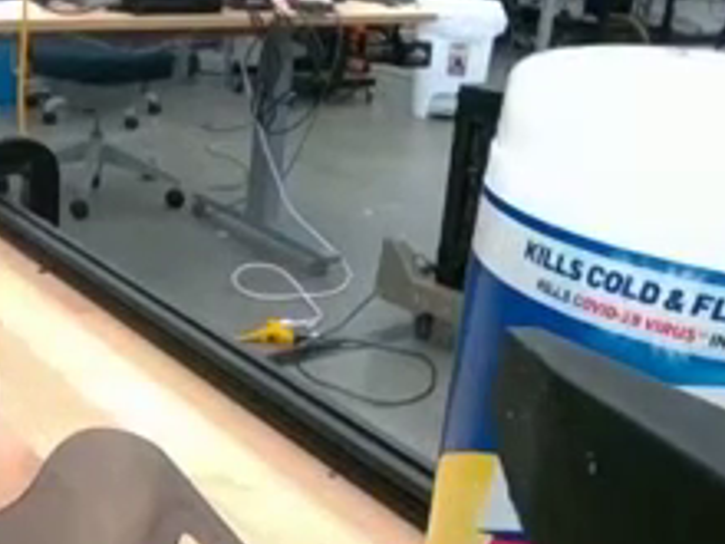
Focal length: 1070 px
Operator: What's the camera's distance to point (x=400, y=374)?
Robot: 2.50 meters
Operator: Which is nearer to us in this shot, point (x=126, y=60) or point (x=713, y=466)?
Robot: point (x=713, y=466)
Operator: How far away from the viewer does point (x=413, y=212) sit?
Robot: 3.54 meters
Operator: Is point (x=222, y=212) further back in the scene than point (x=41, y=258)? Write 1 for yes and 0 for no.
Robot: 1
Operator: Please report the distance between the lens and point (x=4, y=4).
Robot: 2.39 meters
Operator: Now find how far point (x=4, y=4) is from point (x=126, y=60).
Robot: 0.79 meters
